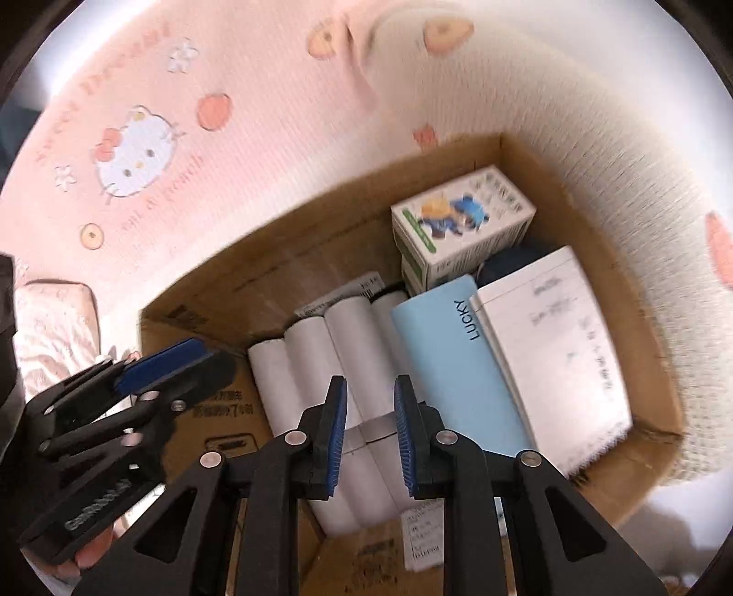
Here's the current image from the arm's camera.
Q: Figure out whether the surface at (314, 496) or the surface at (296, 171) is nearer the camera. Return JSON.
A: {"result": "surface at (314, 496)"}
Q: Who's farther from the camera here, the surface at (281, 202) or the surface at (324, 438)? Return JSON.
A: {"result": "surface at (281, 202)"}
Q: What's the length of the vector from the surface at (272, 372) to the surface at (177, 211)? (Unit: centimeters) Return JSON.
A: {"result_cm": 42.5}
Q: How far away does the surface at (272, 372) sit from the point where this was shot? (Unit: centimeters) Return JSON.
A: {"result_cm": 28.3}
Q: Please report the distance between the lens and the surface at (177, 211). (Unit: centimeters) Return JSON.
A: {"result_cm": 45.7}
